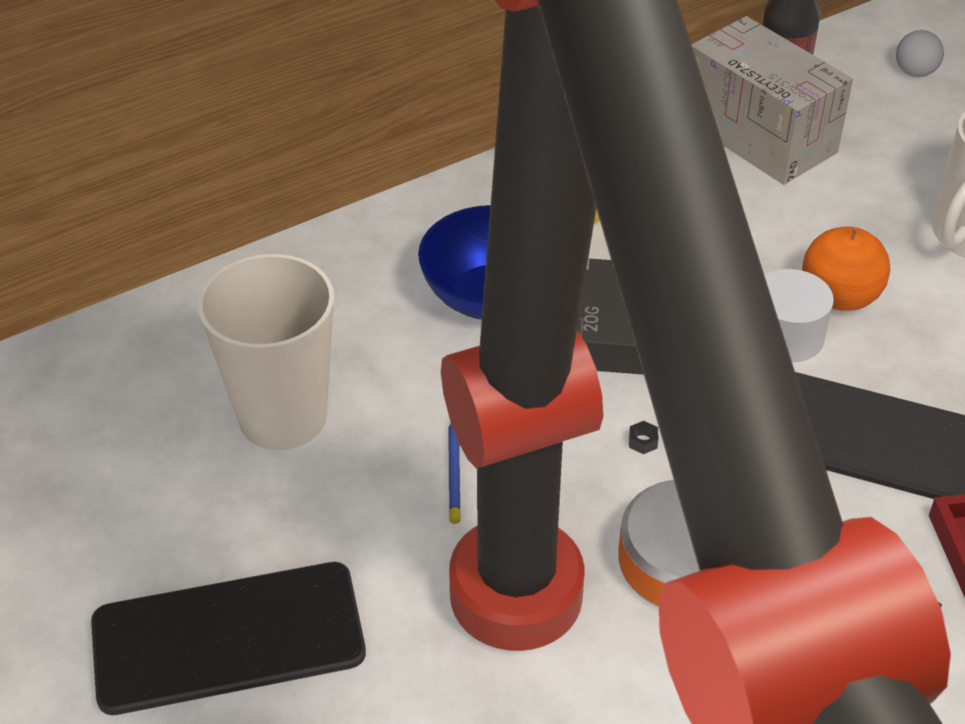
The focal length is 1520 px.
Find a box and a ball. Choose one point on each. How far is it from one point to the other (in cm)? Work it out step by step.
Box: pixel (772, 99), depth ≈ 119.0 cm
Ball: pixel (919, 53), depth ≈ 130.2 cm
Difference in the image plane ≈ 15.9 cm
Depth difference = 130.2 - 119.0 = 11.2 cm
Distance = √(difference in the image plane² + depth difference²) = √(15.9² + 11.2²) = 19.4 cm
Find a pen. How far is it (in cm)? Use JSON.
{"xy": [453, 477], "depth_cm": 100.6}
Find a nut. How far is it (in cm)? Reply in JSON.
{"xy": [645, 431], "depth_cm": 103.8}
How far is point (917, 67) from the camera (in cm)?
130.8
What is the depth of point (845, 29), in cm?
138.3
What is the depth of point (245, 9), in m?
2.763
